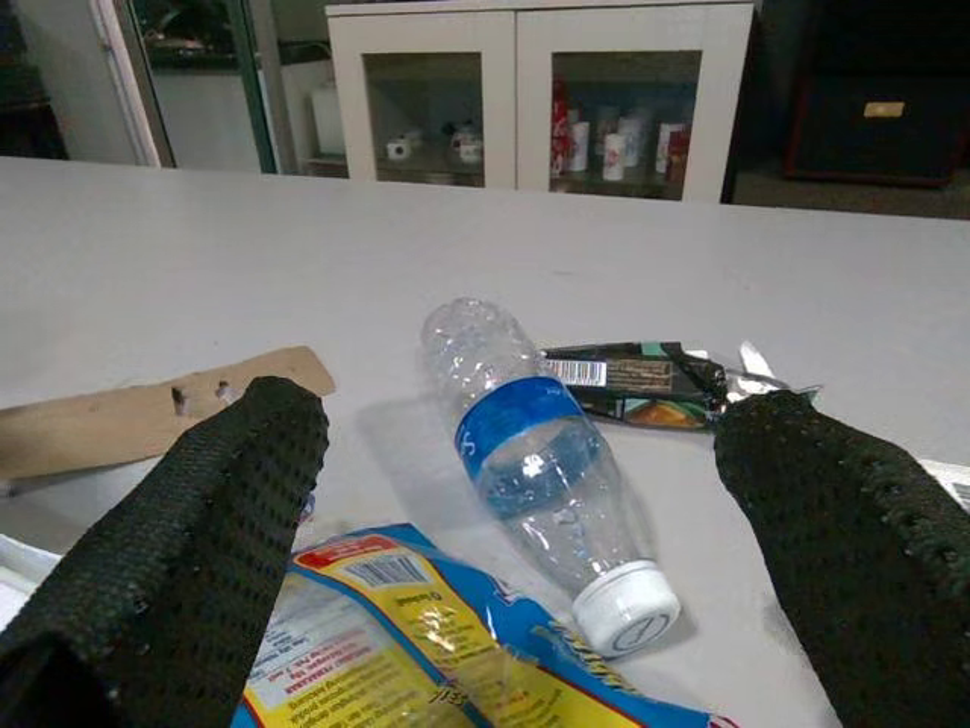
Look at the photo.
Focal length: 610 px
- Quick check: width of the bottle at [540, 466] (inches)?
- around 1.8 inches
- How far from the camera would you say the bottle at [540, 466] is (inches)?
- around 7.9 inches
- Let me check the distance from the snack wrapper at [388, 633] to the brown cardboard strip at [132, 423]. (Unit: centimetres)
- around 19.9 centimetres
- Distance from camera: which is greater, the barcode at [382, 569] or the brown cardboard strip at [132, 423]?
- the brown cardboard strip
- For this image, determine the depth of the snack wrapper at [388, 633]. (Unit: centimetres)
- around 14.7 centimetres
